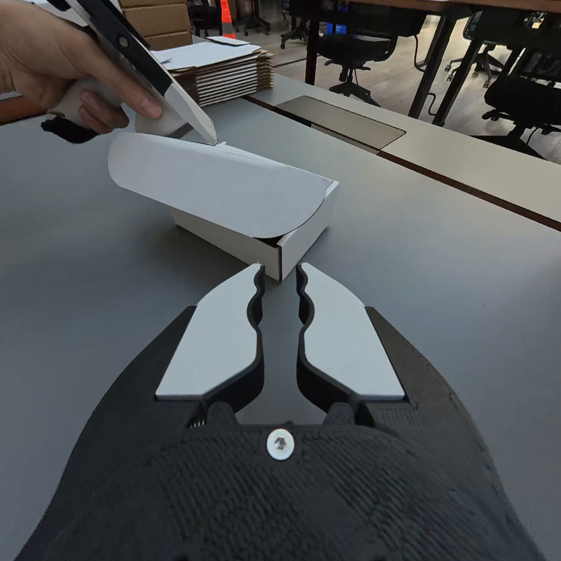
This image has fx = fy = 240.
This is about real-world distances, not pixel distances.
The direct distance between the spot at (53,325) and the spot at (277,26) works out to 652.3 cm.
From where the picture was taken, the spot at (65,280) is about 23.3 cm away.
The estimated depth of the spot at (211,315) from the camera is 9.0 cm.
Between the spot at (31,426) and the spot at (83,278), the nearer to the camera turns out to be the spot at (31,426).
The spot at (297,88) lies at a distance from the spot at (83,278) of about 60.8 cm.
Of the spot at (297,88) and the spot at (277,26), the one nearer the lens is the spot at (297,88).
The spot at (53,325) sits 20.5 cm from the camera.
